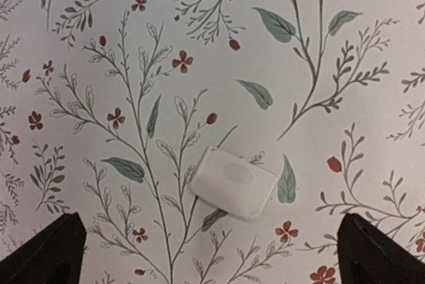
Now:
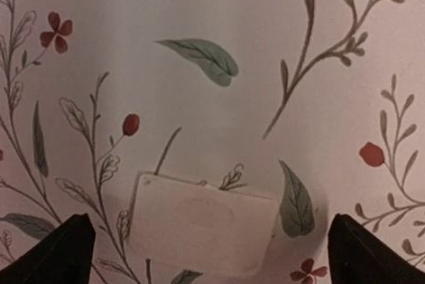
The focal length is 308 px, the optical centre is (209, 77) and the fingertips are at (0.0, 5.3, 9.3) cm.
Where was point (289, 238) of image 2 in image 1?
[279, 203]
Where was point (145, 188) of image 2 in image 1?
[210, 153]
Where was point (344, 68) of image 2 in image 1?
[326, 113]
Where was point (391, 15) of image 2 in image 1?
[358, 91]
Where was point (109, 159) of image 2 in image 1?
[194, 134]
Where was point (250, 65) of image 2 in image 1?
[279, 102]
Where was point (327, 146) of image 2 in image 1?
[310, 153]
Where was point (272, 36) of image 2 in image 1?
[293, 90]
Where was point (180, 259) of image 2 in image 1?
[215, 201]
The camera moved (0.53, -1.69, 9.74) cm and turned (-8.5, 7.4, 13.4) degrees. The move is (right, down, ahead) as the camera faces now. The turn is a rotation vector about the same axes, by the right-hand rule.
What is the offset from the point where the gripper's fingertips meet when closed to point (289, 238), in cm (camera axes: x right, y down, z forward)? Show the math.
Match in image 1: (279, 203)
Lens distortion: too large to triangulate
Depth by eye ≈ 10.1 cm
Right of the camera ≈ 3.0 cm
Down from the camera ≈ 6.0 cm
From the fingertips = (right, down, depth) - fingertips = (3.0, 6.0, 10.1) - (0.0, 5.3, 9.3) = (3.0, 0.7, 0.8) cm
Would closing now pinch that exact spot? maybe
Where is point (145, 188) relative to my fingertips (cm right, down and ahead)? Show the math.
Match in image 1: (210, 153)
Lens distortion: small
With the camera's turn undone = (210, 153) rotated by (8.5, -7.4, -13.4) degrees = (183, 109)
Disparity in y = 109 - 188 = -79 px
Pixels from centre = 109 - 77 = 32 px
Depth = (focal length · move down - pixels from centre · move ahead) / disparity = (308 · (-1.69) - 32 · 9.74) / (-79) = (-520.52 - 311.68) / (-79) = -832.2 / (-79) = 10.5 cm
Right of the camera ≈ -2.3 cm
Down from the camera ≈ 4.0 cm
From the fingertips = (right, down, depth) - fingertips = (-2.3, 4.0, 10.5) - (0.0, 5.3, 9.3) = (-2.3, -1.3, 1.2) cm
Would closing now pinch that exact spot? no
